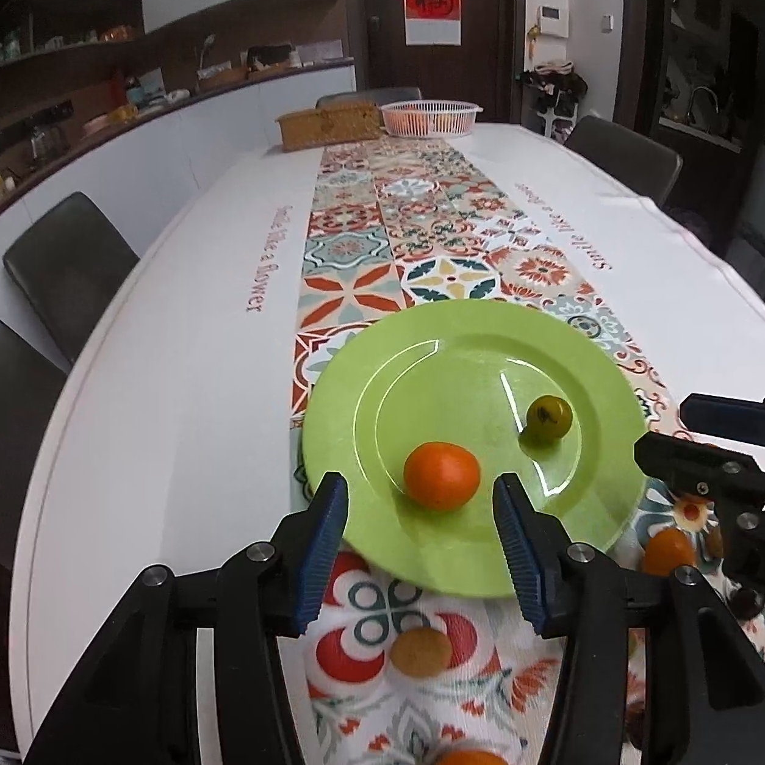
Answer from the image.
The breadth of the tangerine located at 440,471 is about 39 mm.
Measured from the camera, the farther of the green plate located at 456,369 and the wicker box located at 348,122 is the wicker box.
